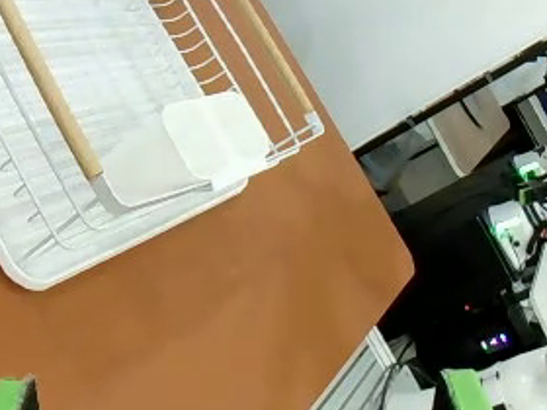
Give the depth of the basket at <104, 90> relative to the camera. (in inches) 30 in.
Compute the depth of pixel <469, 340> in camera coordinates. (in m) 2.82 m.
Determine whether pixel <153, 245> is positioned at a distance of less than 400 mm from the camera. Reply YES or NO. NO.
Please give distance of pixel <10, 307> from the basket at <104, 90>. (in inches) 12 in.
